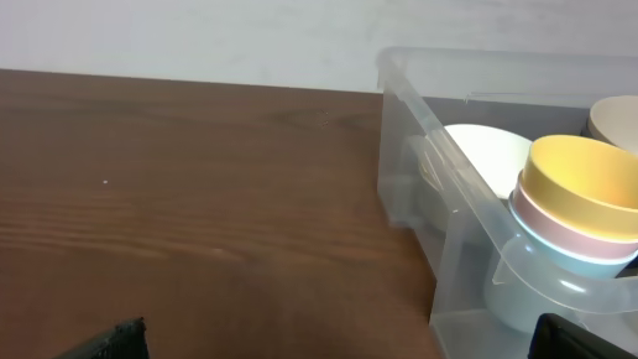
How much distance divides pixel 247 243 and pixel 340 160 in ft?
0.526

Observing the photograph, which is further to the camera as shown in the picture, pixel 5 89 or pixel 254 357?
pixel 5 89

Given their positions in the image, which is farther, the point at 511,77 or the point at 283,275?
the point at 511,77

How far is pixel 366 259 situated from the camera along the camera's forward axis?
13.03 inches

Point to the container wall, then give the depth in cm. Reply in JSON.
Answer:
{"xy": [453, 157], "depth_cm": 20.9}

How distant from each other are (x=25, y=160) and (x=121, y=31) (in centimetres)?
22.8

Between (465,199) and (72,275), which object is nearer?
(465,199)

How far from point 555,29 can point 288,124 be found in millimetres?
384

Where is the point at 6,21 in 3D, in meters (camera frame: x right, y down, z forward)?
(-0.410, -0.207, 0.545)

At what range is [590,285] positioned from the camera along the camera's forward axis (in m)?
0.146

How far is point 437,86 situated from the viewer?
0.371m

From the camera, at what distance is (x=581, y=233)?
203 millimetres

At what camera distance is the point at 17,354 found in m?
0.247

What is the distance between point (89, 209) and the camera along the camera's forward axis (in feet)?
1.176

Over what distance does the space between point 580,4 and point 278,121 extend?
0.424 metres

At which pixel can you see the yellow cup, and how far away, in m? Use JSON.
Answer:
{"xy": [595, 182], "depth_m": 0.233}

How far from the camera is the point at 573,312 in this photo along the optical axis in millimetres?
154

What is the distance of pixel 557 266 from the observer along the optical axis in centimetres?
15.0

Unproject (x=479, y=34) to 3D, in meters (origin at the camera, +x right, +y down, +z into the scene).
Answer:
(0.218, -0.197, 0.544)
